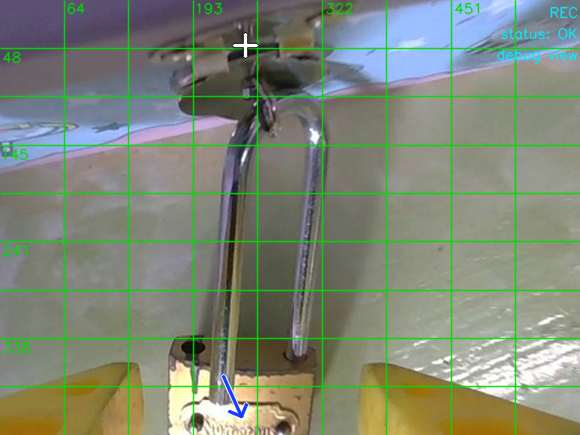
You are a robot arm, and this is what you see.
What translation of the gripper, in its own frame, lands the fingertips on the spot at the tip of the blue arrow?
0.1 cm to the left, 1.5 cm down and 0.1 cm back.
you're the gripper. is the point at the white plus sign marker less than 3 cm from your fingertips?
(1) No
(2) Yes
(1) No
